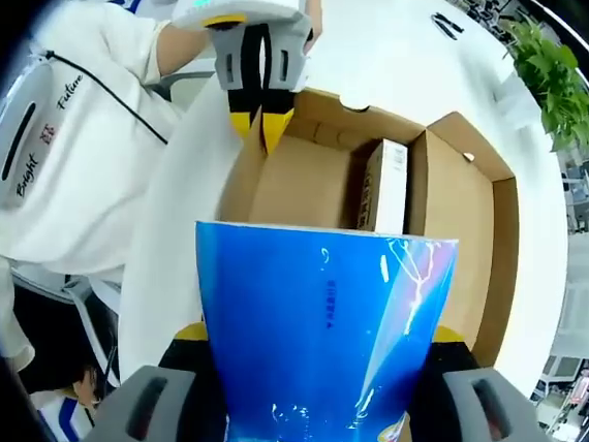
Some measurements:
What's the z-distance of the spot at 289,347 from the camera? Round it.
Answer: About 0.06 m.
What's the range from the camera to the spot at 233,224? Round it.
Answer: About 0.07 m.
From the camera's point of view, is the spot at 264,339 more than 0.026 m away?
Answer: Yes.
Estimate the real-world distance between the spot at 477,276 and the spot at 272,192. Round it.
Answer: About 0.26 m.
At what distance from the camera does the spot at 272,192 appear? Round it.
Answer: About 0.24 m.
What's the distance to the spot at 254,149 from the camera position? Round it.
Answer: About 0.19 m.
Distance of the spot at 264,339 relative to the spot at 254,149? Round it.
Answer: About 0.16 m.
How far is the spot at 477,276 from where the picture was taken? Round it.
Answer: About 0.18 m.
